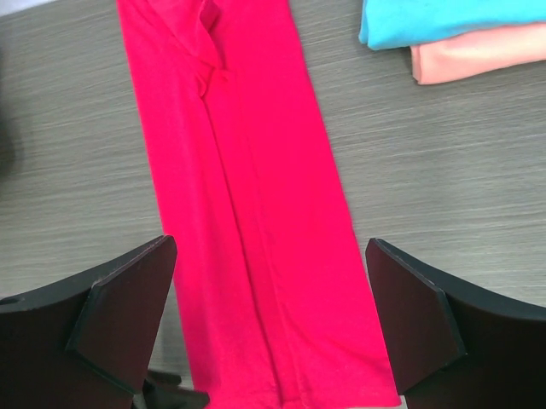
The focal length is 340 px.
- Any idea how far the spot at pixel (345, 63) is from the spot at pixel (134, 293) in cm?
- 38.9 cm
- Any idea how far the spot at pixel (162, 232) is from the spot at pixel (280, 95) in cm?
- 23.8 cm
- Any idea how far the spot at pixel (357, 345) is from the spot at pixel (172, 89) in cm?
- 40.4 cm
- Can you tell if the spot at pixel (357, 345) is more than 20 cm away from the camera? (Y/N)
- Y
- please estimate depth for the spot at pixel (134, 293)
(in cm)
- 10.7 cm
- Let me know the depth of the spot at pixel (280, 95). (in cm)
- 42.3 cm
